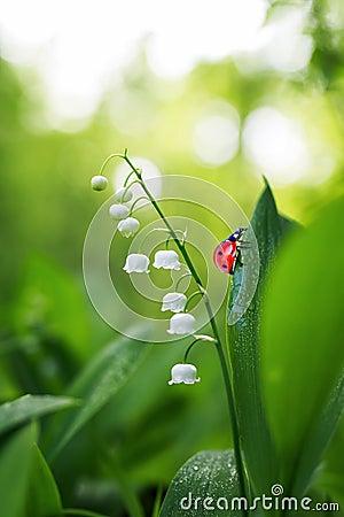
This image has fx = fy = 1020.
Query: Straight-line distance, the white flower cluster seen at (159, 262) to the point at (272, 313) in metres?
Result: Roughly 0.024 m
Query: How far off is the broad green leaf seen at (249, 348) from whoever took this picture in metres?
Result: Roughly 0.215 m
Query: From where this photo was taken, how far away is the curved flower stem seen at (215, 332) in metres?
Result: Roughly 0.203 m
Query: Give me the depth of the white flower cluster seen at (159, 262). In metres, please.
Result: Roughly 0.204 m
Query: For this image, determine the depth of the point at (339, 403). In metres, please.
Result: Roughly 0.215 m
Query: Estimate the distance that separates the point at (341, 254) and the broad green leaf seen at (249, 348). In metres, please.
Result: Roughly 0.033 m
Query: How far from the camera would you say the point at (291, 336) is in metres?
Result: Roughly 0.200 m
